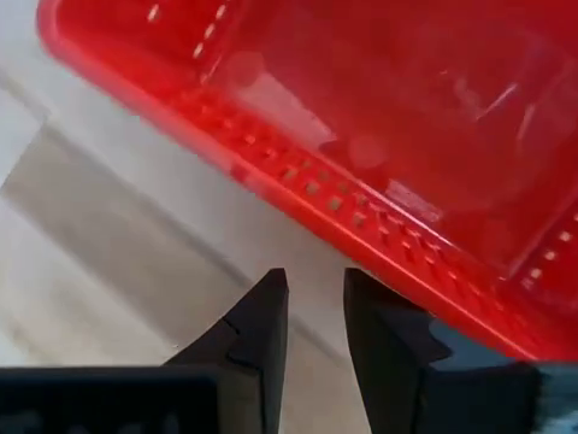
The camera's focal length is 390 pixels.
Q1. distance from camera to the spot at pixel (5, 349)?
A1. about 18.0 centimeters

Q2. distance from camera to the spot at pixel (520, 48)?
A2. about 13.4 centimeters

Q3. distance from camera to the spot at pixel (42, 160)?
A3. about 16.7 centimeters

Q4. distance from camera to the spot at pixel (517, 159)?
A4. about 14.0 centimeters

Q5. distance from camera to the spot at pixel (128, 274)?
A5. about 16.8 centimeters

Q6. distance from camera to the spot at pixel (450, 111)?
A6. about 14.1 centimeters

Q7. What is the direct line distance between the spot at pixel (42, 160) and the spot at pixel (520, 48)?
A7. about 19.2 centimeters

